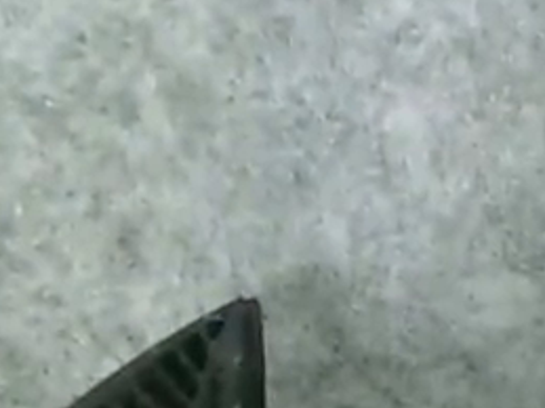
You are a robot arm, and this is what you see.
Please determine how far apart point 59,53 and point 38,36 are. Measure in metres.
0.003

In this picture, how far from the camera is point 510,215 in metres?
0.133

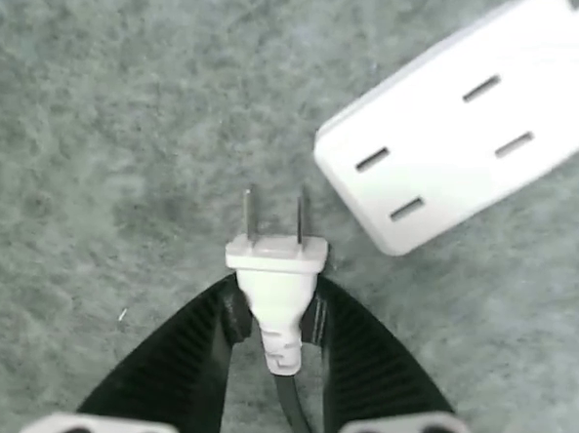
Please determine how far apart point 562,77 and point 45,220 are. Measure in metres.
0.129

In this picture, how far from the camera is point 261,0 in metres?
0.092

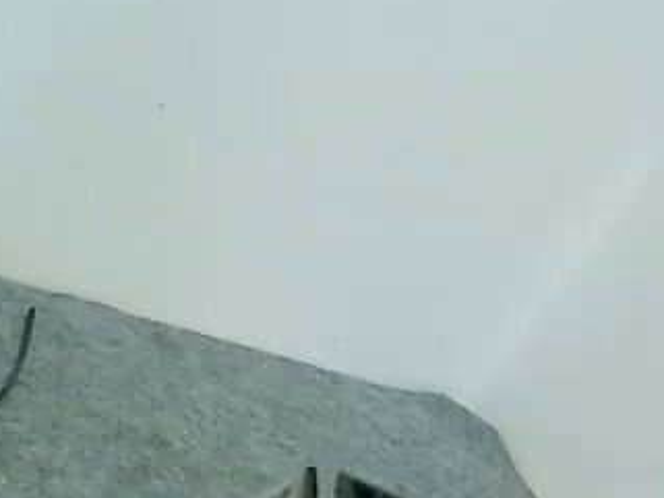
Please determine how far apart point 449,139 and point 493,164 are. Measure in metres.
0.041

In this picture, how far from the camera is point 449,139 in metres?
0.565

